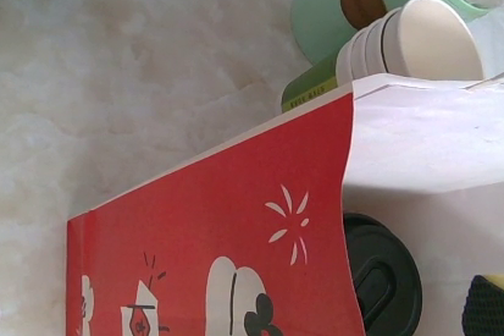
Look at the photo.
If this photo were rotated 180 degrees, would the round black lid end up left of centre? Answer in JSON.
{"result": "yes"}

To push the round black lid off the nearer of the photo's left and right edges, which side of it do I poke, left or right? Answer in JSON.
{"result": "left"}

